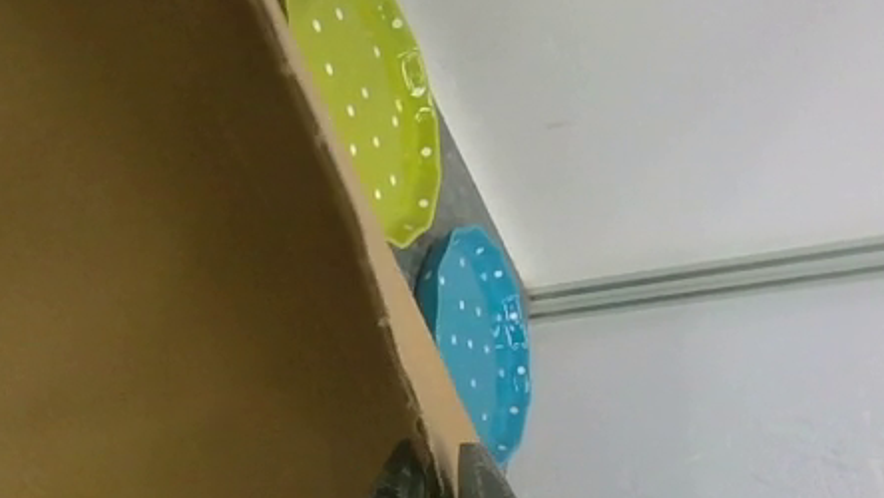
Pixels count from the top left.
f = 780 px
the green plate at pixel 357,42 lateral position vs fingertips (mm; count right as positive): -59
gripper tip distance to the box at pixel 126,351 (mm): 76
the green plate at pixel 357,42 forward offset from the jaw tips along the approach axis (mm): 410
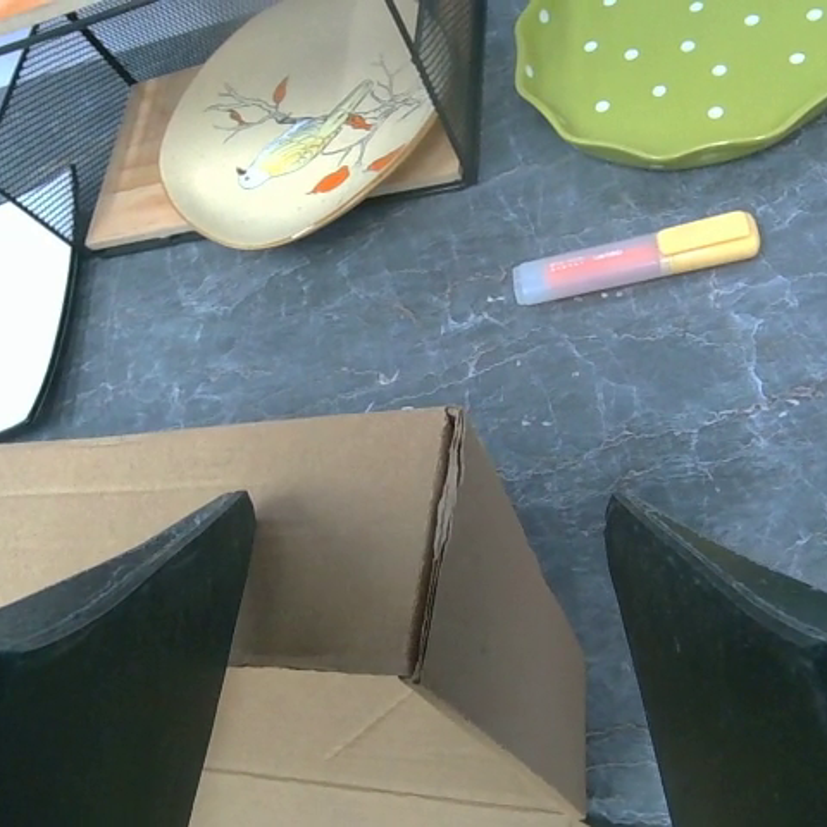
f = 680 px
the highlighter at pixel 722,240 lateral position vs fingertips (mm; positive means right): 135
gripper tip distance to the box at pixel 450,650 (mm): 30
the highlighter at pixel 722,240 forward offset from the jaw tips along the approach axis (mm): 182
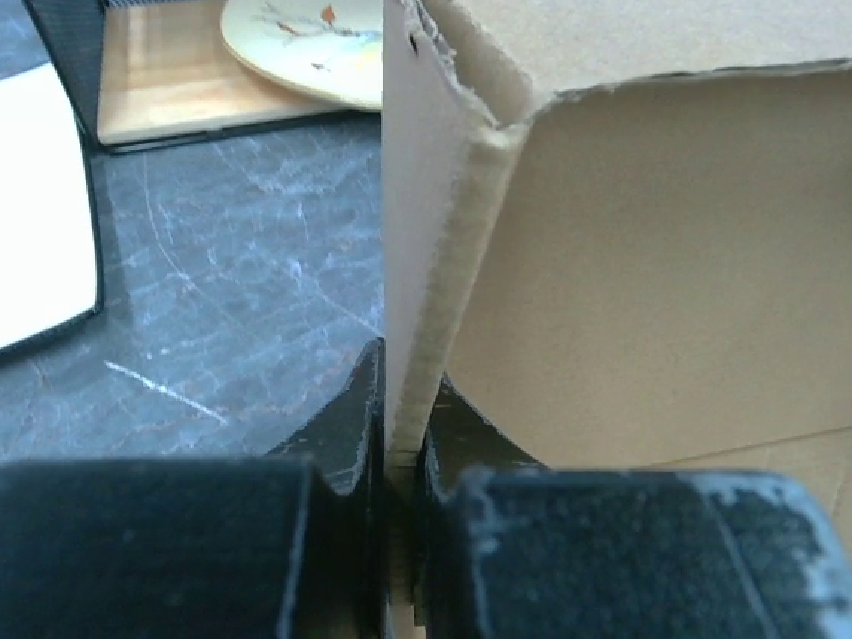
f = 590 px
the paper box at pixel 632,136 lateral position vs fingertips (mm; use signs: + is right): 56
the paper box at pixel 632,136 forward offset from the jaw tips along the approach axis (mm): 37
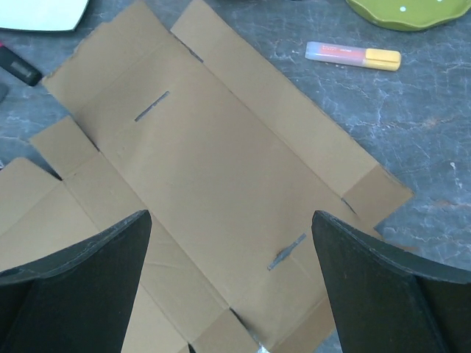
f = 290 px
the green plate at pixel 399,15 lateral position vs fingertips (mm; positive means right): 218
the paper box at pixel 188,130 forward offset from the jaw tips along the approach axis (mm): 207
